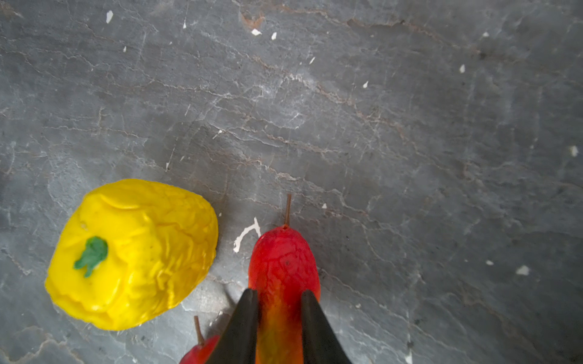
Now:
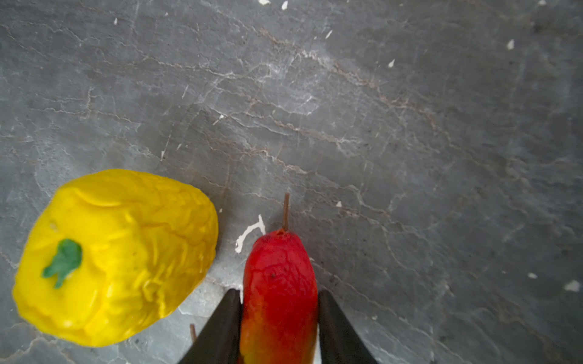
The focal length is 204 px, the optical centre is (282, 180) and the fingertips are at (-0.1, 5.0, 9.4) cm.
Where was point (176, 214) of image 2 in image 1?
[183, 216]
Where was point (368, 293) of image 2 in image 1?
[352, 284]
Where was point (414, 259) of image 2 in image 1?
[390, 252]
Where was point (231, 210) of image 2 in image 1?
[229, 214]
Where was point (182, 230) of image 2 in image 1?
[189, 230]
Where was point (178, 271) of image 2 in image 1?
[185, 264]
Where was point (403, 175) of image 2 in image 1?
[378, 179]
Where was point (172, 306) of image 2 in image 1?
[179, 296]
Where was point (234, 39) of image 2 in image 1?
[231, 65]
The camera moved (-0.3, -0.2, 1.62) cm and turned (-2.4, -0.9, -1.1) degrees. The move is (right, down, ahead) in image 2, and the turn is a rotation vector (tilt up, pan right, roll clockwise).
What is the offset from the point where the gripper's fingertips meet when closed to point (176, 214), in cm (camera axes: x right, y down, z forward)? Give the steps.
In image 1: (183, 216)
Lens distortion: small
Corrected for the turn = (183, 216) rotated by (2.4, 0.9, 1.1) degrees = (187, 205)
Disparity in x = 187 - 176 = 11 px
Pixels from centre = 187 - 282 = -95 px
Depth = (focal length * move right - pixels from centre * move ahead) / disparity = (204 * (-0.3) - (-95) * 1.62) / 11 = (-61.2 - (-153.9)) / 11 = 92.7 / 11 = 8.4 cm
Right of the camera = (x - centre x) * depth / focal length = (176 - 282) * 8.4 / 204 = -4.4 cm
Down from the camera = (y - centre y) * depth / focal length = (214 - 180) * 8.4 / 204 = 1.4 cm
From the fingertips = (right, down, depth) - fingertips = (-4.4, 1.4, 8.4) - (-0.1, 5.0, 9.4) = (-4.3, -3.6, -1.0) cm
Between the fingers? no
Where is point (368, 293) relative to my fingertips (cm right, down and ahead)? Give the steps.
In image 1: (352, 284)
Lens distortion: small
Corrected for the turn = (352, 284) rotated by (2.4, 0.9, 1.1) degrees = (352, 275)
Disparity in y = 275 - 293 = -18 px
Pixels from centre = 275 - 180 = 95 px
Depth = (focal length * move down - pixels from centre * move ahead) / disparity = (204 * (-0.2) - 95 * 1.62) / (-18) = (-40.8 - 153.9) / (-18) = -194.7 / (-18) = 10.8 cm
Right of the camera: about 4.6 cm
Down from the camera: about 5.6 cm
From the fingertips = (right, down, depth) - fingertips = (4.6, 5.6, 10.8) - (-0.1, 5.0, 9.4) = (4.7, 0.6, 1.4) cm
Between the fingers? maybe
